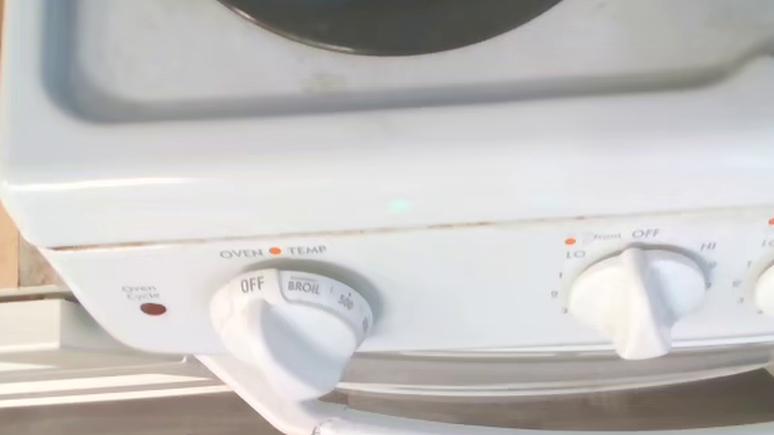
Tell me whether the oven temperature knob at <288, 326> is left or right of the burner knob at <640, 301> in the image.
left
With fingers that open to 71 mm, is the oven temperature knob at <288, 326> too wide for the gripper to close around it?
no
